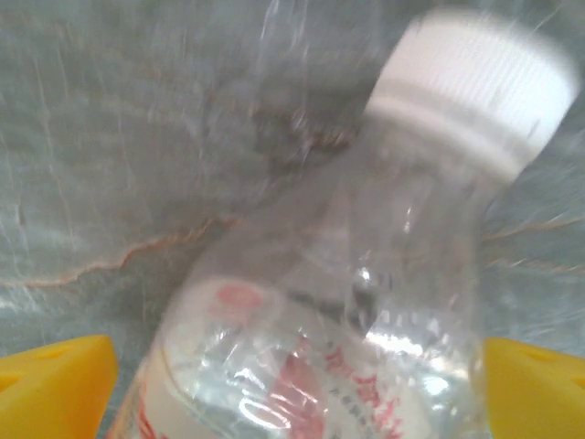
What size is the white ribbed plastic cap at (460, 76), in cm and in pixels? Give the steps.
True span: about 4.8 cm
Endpoints: (398, 46), (558, 124)
Span in pixels = sqrt((558 - 398)^2 + (124 - 46)^2) = 178 px
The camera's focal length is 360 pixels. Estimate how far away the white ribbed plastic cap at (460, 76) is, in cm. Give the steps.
Distance from the camera = focal length * true span / span in pixels = 360 * 4.8 / 178 = 9.7 cm
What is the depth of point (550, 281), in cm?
10.7
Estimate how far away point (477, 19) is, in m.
0.09
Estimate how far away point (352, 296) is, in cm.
9.7
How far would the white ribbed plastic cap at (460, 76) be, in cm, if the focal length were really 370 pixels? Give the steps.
Distance from the camera = focal length * true span / span in pixels = 370 * 4.8 / 178 = 10.0 cm
